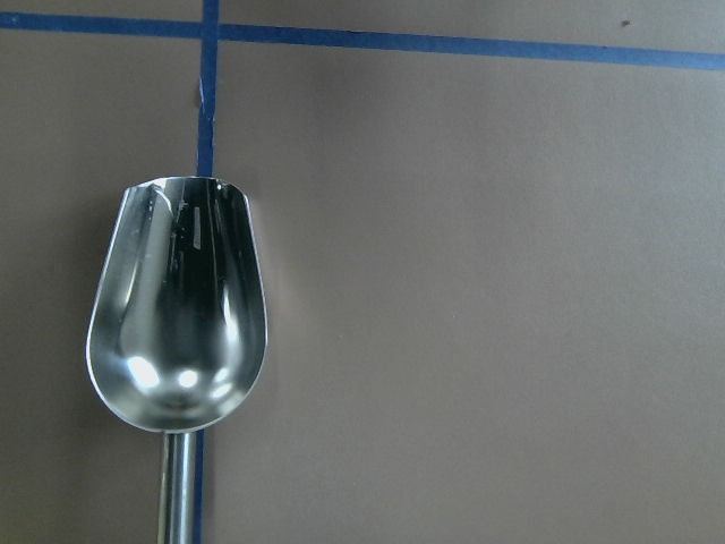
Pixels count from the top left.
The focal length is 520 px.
> What's the camera's distance to point (675,177)? Round it. Say it as you would aloud.
thirteen inches
> Determine whether point (650,490) is positioned at a distance of less than 30 inches from the camera.
yes
> Depth to point (539,236), please. Round it. Say it as you would aloud.
thirteen inches
> How far away does point (538,291) sit from the point where this was shot? Round it. Say it as you would aloud.
thirteen inches
